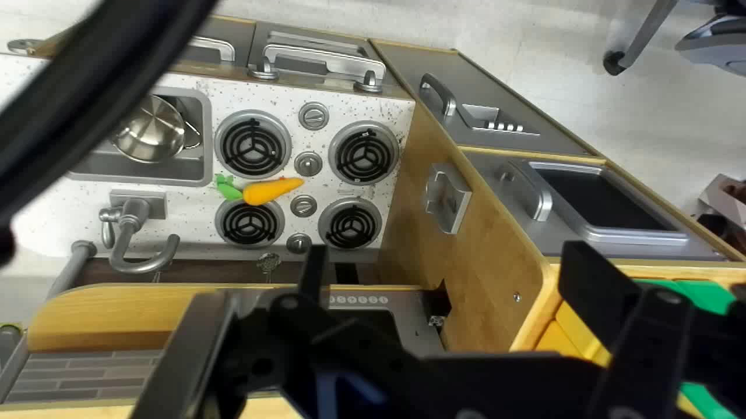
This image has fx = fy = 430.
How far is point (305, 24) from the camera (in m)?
1.017
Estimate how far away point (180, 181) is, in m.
0.770
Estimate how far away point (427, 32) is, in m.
1.066
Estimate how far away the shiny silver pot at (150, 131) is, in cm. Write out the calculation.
True size ≈ 12.1 cm
Edges: (133, 160), (176, 109)
Size in the image = √((176 − 133)² + (160 − 109)²) = 67 px
Depth = focal length × true size / size in the image = 430 × 12.1 / 67 = 77.7 cm
